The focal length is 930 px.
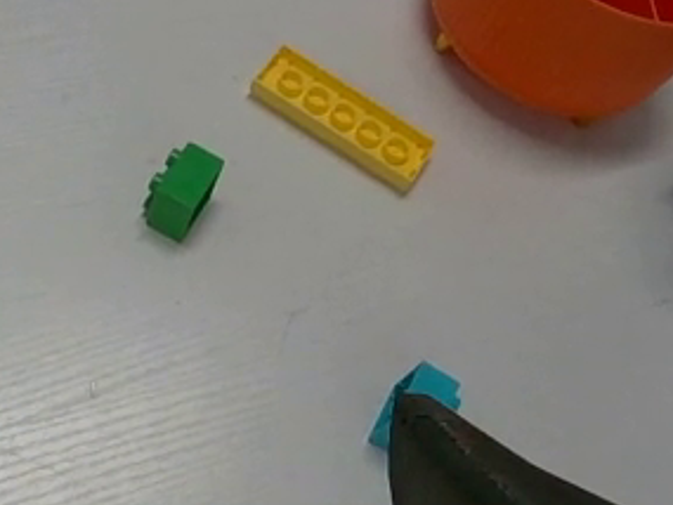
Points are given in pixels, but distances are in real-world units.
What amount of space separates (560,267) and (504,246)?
0.105 ft

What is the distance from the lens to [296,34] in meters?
0.515

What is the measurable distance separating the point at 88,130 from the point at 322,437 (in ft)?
0.605

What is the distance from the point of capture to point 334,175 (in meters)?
0.478

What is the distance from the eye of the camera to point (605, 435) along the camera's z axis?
18.08 inches

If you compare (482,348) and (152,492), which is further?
(482,348)

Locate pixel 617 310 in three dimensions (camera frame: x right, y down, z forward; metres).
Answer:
(0.140, 0.030, 0.497)

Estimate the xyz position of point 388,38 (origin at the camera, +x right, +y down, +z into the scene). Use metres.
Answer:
(0.027, -0.119, 0.536)

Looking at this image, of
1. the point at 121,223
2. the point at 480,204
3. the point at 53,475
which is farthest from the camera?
the point at 480,204

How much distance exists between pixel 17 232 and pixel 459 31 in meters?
0.255

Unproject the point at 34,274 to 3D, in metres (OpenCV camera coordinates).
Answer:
(-0.134, 0.010, 0.398)

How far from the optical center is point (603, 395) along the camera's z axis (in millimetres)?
470

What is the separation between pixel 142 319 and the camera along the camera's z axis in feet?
1.332

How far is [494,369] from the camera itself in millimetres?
456

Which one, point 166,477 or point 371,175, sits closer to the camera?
point 166,477

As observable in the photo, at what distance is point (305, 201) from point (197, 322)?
8.9cm

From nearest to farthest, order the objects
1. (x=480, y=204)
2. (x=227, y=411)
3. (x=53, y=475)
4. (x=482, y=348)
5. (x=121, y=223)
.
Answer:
(x=53, y=475) → (x=227, y=411) → (x=121, y=223) → (x=482, y=348) → (x=480, y=204)

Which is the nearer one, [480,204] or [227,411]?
[227,411]

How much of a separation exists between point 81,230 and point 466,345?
0.191 metres

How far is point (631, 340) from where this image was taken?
1.610ft

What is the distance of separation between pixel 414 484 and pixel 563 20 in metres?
0.374

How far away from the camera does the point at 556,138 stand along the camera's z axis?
54.0 cm

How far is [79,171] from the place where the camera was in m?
0.430
